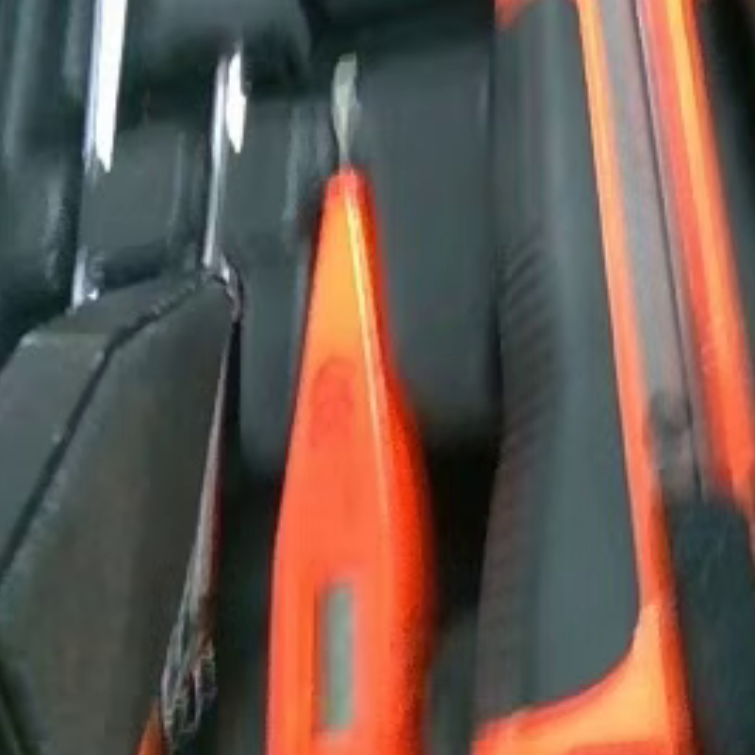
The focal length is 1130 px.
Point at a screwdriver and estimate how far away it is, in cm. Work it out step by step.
Pixel: (352, 552)
Opposite edges: (286, 468), (421, 473)
Size in pixels = sqrt((421 - 286)^2 + (473 - 468)^2) = 135 px
Physical size ≈ 1.6 cm
Distance = focal length * physical size / size in pixels = 1130 * 1.6 / 135 = 13.4 cm
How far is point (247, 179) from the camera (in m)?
0.151
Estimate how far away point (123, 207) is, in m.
0.154
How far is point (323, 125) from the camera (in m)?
0.151
